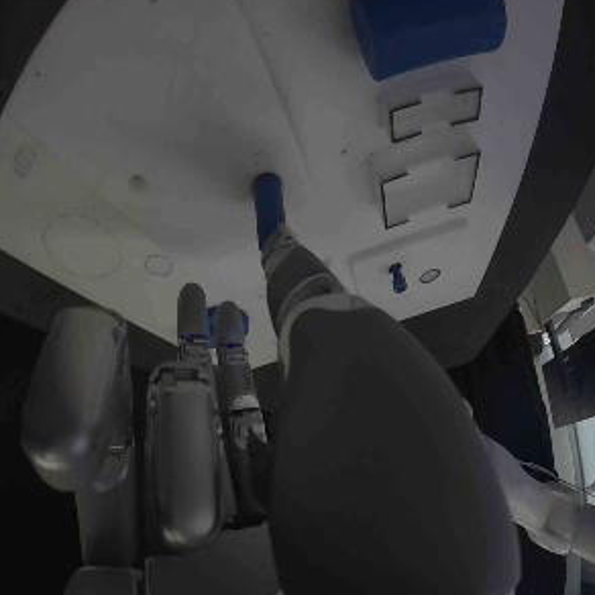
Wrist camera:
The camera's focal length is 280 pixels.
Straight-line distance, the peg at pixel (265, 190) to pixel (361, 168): 6.8 centimetres.
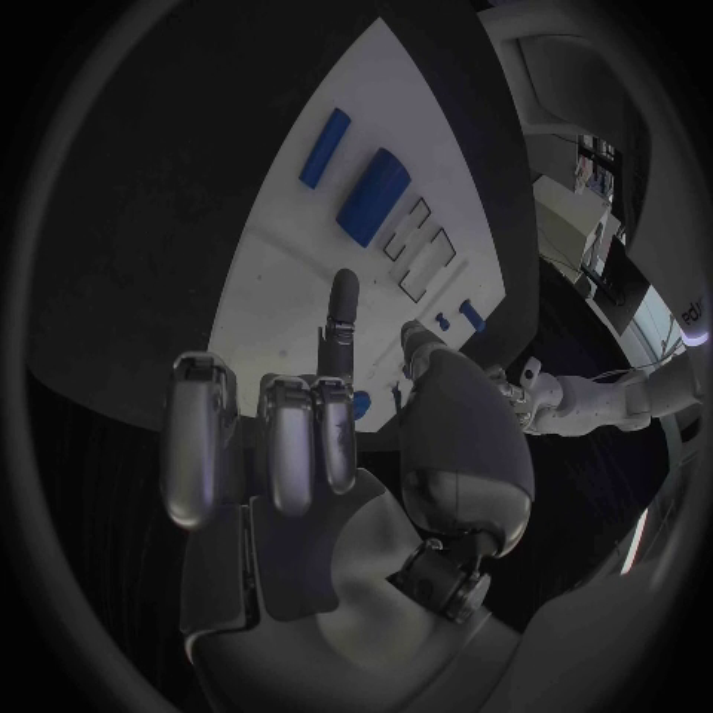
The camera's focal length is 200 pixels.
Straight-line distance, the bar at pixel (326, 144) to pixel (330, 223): 5.6 centimetres.
